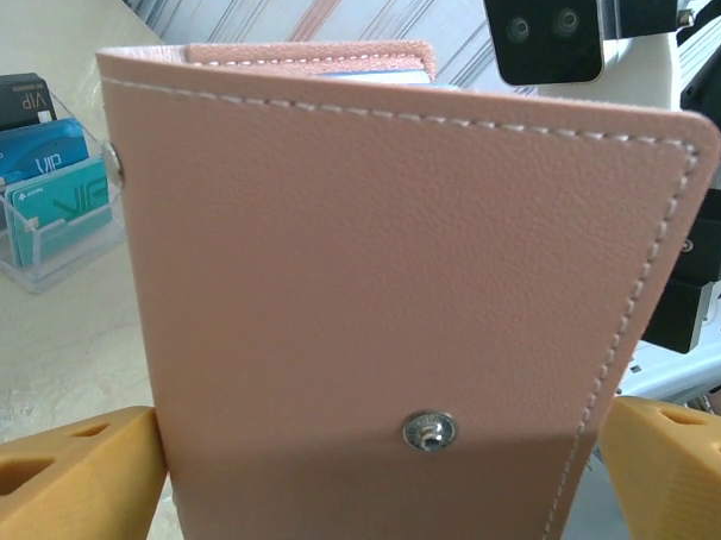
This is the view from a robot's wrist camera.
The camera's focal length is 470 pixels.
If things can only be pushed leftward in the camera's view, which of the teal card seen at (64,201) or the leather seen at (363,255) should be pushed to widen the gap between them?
the teal card
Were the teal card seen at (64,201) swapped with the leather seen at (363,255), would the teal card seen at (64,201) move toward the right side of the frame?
yes
